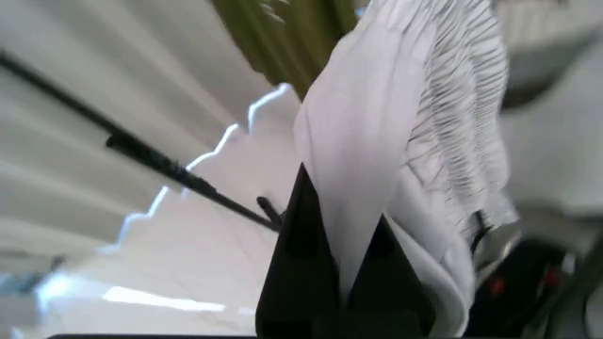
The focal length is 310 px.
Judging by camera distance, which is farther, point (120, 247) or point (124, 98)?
point (120, 247)

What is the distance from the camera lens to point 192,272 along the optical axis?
1.229 meters

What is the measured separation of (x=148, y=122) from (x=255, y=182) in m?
0.486

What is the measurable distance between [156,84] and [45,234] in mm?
769

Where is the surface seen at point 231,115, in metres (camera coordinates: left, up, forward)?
(0.311, 0.259, 1.398)

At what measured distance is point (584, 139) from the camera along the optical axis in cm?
92.7

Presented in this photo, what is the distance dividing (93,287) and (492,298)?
1.547 meters

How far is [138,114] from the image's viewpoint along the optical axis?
1148 mm

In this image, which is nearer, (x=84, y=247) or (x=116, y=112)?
(x=116, y=112)

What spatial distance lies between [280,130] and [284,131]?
1.9cm

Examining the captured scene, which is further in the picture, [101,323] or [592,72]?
[101,323]

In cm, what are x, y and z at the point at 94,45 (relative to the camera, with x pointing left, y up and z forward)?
(62.2, 38.5, 91.6)

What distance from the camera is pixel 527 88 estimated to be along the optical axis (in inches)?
35.62

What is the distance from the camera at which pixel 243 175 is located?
1351 mm

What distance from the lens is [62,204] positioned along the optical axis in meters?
1.196

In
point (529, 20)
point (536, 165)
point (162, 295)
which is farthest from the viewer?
point (162, 295)

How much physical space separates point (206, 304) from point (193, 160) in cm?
65.0

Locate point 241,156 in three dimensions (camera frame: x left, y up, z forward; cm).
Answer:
(26.2, 6.8, 139.5)

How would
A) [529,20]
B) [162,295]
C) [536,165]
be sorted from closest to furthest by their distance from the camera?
[529,20] < [536,165] < [162,295]

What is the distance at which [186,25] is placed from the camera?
1.029 metres

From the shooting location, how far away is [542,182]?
923 millimetres

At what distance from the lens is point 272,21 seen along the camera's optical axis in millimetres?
517

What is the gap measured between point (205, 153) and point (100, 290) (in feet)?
2.531
